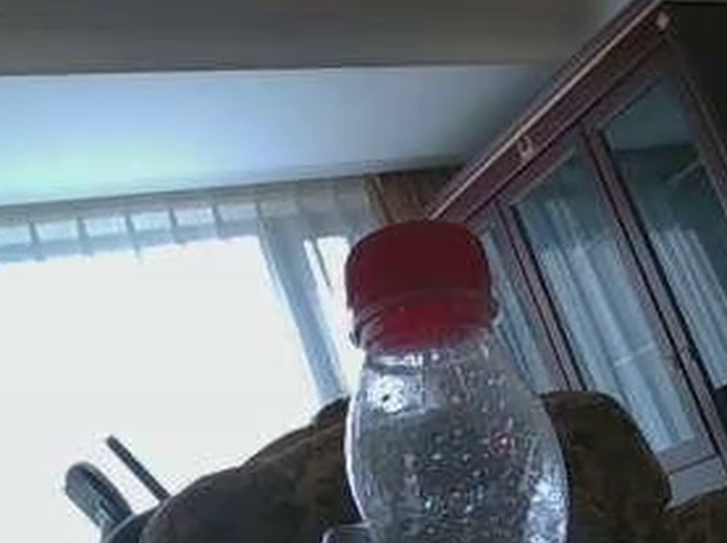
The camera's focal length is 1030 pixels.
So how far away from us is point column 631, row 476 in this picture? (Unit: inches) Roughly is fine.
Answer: 71 in.
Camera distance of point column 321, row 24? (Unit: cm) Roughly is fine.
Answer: 322 cm.
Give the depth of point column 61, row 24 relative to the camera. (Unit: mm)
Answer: 2825 mm.
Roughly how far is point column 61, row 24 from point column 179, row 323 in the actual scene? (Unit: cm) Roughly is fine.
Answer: 116 cm.
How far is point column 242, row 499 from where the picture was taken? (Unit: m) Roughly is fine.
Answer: 1.51 m.
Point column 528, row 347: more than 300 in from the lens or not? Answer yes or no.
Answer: No.
